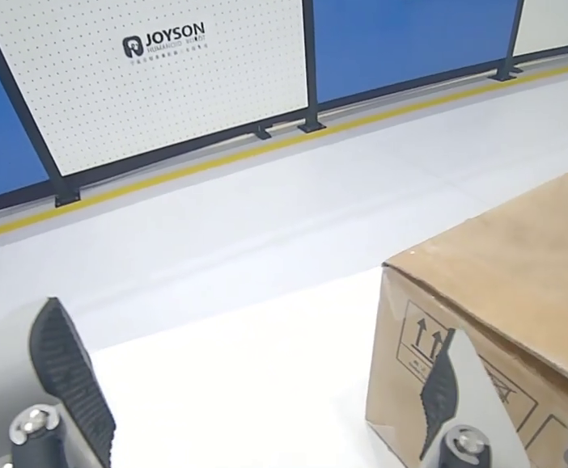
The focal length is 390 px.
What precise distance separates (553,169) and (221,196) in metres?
1.486

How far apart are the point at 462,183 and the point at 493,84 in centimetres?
141.4

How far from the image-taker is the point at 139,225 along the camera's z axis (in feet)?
5.805

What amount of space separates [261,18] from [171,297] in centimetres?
154.9

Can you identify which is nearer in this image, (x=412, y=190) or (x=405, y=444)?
(x=405, y=444)

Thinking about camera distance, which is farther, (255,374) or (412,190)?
(412,190)

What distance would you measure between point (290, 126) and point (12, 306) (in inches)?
72.35

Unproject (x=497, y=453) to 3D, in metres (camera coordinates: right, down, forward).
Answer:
(0.048, 0.048, 0.081)

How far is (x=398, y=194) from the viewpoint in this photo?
69.71 inches

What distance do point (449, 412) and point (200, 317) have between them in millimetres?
1206

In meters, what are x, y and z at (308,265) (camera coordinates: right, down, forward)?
(0.091, 0.114, 1.418)

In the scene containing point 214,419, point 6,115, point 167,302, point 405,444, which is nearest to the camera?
point 405,444

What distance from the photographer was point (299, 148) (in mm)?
2291

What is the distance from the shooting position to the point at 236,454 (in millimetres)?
277

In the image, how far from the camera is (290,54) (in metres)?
2.288

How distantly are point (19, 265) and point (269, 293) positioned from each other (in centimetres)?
115.3

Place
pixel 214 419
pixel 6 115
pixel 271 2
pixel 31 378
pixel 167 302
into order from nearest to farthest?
pixel 31 378, pixel 214 419, pixel 167 302, pixel 6 115, pixel 271 2

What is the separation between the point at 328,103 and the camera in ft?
8.253

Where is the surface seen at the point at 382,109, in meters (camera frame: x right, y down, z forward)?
(0.601, -0.757, 2.628)

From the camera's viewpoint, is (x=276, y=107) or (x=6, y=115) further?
(x=276, y=107)

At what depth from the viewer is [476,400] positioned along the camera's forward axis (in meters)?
0.094

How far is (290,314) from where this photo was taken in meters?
0.400

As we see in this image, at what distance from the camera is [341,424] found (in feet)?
0.961
